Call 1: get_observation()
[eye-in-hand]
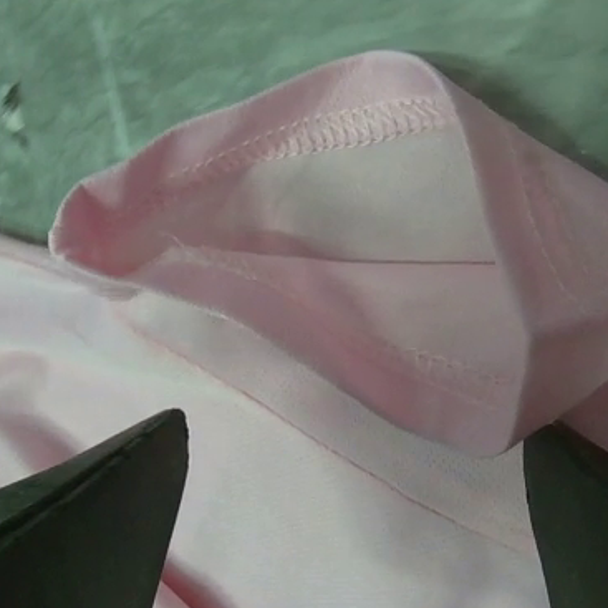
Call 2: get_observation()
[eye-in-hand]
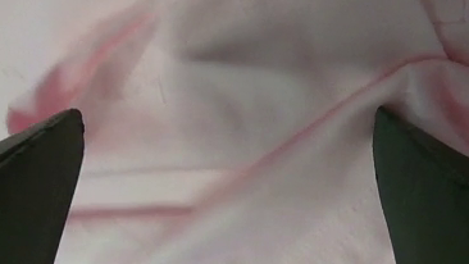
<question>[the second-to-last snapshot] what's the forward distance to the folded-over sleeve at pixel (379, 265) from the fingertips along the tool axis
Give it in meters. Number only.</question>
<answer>0.03</answer>
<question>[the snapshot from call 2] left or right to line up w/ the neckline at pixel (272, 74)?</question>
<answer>right</answer>
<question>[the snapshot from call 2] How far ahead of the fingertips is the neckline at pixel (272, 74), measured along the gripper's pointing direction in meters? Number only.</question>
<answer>0.01</answer>
